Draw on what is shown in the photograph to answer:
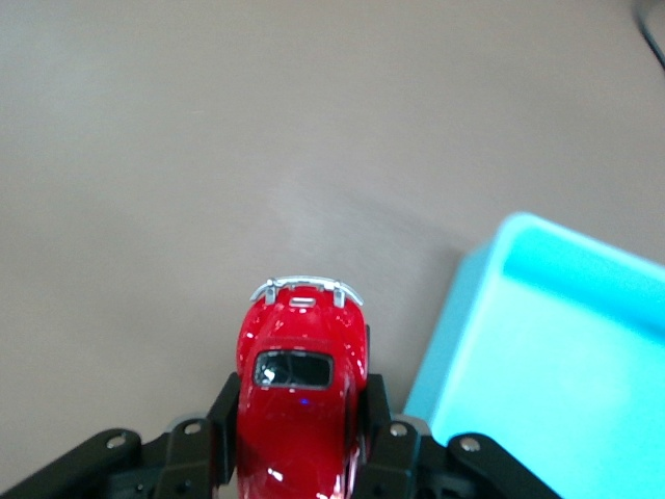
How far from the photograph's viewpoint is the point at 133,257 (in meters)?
0.323

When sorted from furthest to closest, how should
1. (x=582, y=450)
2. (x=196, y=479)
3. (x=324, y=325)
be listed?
(x=582, y=450), (x=324, y=325), (x=196, y=479)

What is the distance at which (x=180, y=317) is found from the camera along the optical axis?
0.316m

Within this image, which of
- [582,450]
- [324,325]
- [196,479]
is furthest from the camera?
[582,450]

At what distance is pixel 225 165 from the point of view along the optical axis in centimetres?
33.1

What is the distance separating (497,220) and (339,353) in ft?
0.797

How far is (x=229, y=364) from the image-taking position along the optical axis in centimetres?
31.2

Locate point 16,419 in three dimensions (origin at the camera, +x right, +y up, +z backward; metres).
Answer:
(-0.246, -0.130, -0.308)

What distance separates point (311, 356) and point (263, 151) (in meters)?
0.245

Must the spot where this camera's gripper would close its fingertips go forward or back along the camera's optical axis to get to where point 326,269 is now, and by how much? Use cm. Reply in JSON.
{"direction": "forward", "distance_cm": 15.6}

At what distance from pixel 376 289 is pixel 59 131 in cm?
29.7

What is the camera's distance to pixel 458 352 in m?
0.209

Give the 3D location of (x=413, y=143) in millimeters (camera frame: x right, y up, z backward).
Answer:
(64, 89, -332)

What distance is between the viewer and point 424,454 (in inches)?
4.39

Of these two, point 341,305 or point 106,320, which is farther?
point 106,320

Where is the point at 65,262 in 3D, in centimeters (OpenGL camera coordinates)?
(-21.8, -0.9, -32.3)

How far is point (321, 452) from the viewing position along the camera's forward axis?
0.386 ft

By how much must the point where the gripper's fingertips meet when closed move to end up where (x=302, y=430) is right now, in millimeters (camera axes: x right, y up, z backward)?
(1, 7, 47)

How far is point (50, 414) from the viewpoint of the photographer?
30.8cm

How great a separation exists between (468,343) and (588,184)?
0.209 m

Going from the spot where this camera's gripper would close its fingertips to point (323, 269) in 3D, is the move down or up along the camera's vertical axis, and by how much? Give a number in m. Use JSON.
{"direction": "up", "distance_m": 0.045}

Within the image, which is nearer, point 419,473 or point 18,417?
point 419,473

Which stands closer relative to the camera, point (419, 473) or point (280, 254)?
point (419, 473)

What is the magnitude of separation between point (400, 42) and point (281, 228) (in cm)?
19.0

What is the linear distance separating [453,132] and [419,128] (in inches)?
1.13

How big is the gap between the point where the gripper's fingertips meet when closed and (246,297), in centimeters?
16.7

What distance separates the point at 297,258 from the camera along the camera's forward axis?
0.321 meters
